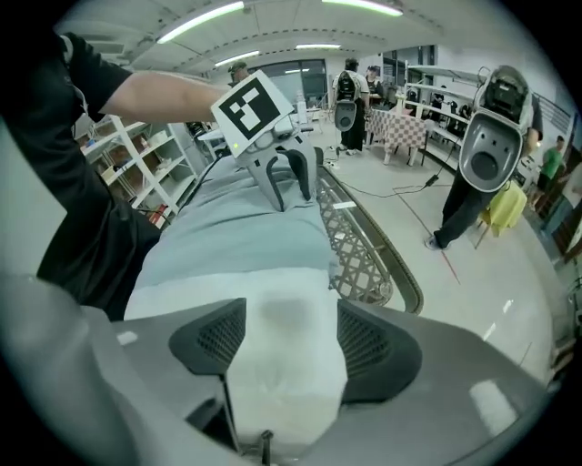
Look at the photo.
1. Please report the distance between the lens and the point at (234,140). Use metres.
From the viewpoint of this photo, the point at (234,140) is 0.14 m away.
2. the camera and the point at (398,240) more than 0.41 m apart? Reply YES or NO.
YES
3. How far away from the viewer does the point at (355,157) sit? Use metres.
The distance from the camera to the point at (355,157) is 1.99 m.
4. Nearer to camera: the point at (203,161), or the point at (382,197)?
In the comparison between the point at (203,161) and the point at (382,197), the closer to the camera is the point at (382,197).
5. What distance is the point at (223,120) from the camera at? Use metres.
The distance between the lens and the point at (223,120) is 0.12 m.
